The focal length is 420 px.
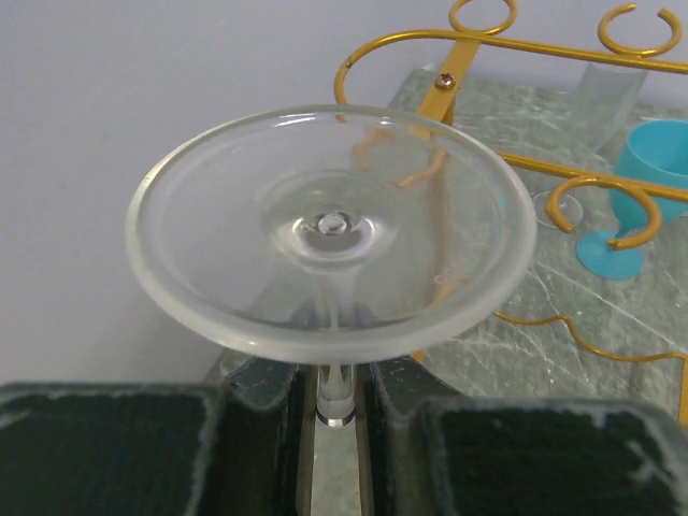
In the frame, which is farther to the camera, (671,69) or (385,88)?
(385,88)

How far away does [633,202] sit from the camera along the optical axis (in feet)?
1.359

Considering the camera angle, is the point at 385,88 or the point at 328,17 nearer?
the point at 328,17

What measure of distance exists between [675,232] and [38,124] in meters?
0.661

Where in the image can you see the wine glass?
(331, 231)

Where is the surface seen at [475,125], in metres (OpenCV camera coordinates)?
(0.219, -0.224, 0.693)

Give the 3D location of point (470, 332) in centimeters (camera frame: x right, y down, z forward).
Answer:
(14.4, 8.2, 47.7)

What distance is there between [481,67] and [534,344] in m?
0.580

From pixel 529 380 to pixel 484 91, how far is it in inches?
20.80

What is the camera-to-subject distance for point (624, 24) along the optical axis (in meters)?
0.649

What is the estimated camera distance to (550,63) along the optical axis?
0.741 m

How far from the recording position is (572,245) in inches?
20.92

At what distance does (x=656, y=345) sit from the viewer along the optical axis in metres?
0.444

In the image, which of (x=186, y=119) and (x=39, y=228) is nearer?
(x=39, y=228)

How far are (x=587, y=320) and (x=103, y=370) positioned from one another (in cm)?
48.6

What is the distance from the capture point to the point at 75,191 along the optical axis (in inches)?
10.48

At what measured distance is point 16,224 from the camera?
0.239 metres

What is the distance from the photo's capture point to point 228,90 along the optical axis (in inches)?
14.34
